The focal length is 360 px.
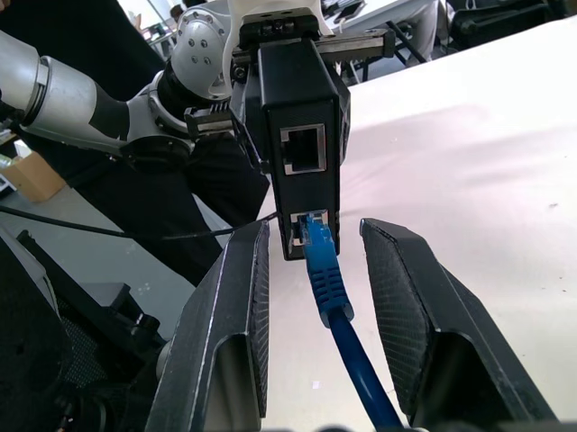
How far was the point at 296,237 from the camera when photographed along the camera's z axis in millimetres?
122

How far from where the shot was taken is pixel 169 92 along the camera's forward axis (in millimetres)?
289

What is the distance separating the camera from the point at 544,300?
0.638 ft

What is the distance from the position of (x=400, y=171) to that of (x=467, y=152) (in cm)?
6.0

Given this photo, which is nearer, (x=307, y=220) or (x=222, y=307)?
(x=222, y=307)

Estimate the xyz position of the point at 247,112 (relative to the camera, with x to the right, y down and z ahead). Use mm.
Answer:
(-13, -38, 132)

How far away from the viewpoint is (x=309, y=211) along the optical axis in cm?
11.7

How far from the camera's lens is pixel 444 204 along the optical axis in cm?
28.5

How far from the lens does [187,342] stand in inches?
2.39

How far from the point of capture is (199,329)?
2.44 inches

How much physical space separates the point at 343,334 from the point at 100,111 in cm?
30.9

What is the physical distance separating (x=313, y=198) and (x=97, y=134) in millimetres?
273

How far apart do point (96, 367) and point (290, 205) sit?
633 mm

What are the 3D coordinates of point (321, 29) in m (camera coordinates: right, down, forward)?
(0.017, -0.084, 0.159)

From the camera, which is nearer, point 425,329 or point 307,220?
point 425,329

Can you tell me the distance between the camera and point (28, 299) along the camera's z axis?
0.29 metres

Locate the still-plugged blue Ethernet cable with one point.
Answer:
(328, 287)

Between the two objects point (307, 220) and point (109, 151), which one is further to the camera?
point (109, 151)
